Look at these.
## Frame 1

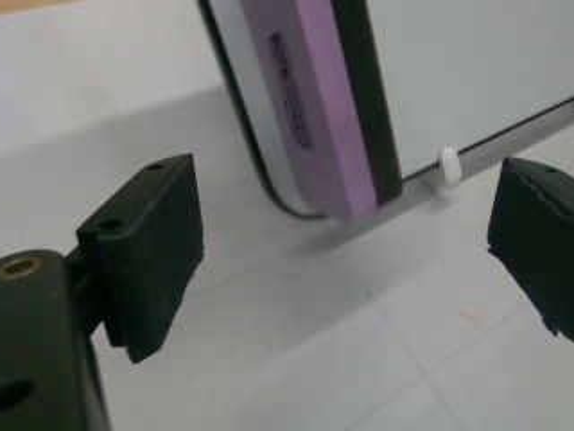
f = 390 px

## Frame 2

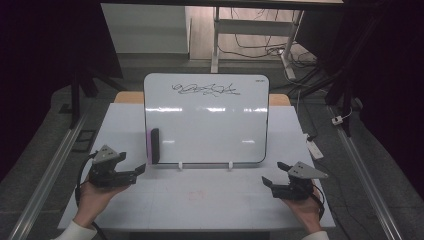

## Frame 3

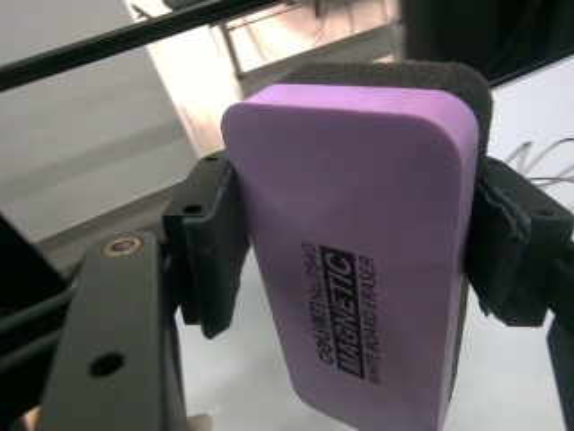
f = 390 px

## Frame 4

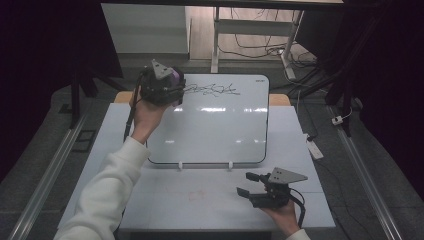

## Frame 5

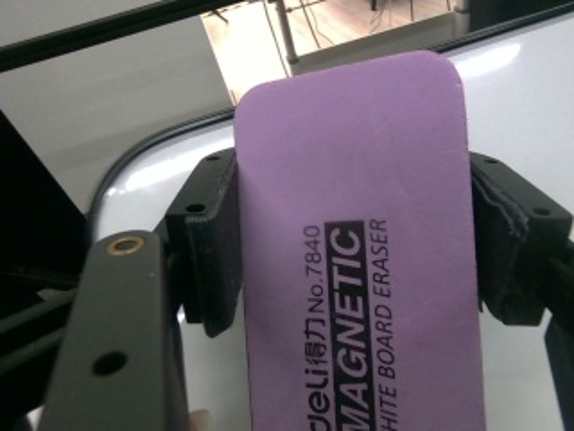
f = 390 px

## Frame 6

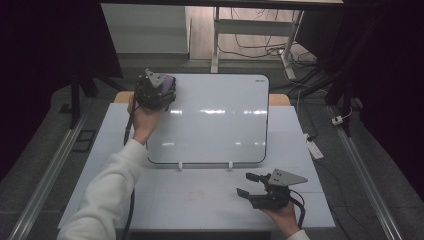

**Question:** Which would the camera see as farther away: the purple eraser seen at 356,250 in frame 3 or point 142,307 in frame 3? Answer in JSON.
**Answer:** {"result": "purple eraser seen at 356,250 in frame 3"}

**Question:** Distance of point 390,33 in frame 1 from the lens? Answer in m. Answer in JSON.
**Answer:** {"result_m": 0.194}

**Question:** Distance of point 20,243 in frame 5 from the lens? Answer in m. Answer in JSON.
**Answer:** {"result_m": 1.382}

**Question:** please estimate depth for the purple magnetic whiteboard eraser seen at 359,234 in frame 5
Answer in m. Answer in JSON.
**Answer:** {"result_m": 0.092}

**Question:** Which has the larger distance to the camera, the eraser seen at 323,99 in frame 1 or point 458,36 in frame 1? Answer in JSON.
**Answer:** {"result": "point 458,36 in frame 1"}

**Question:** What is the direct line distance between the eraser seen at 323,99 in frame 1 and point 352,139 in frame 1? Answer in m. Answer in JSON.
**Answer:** {"result_m": 0.018}

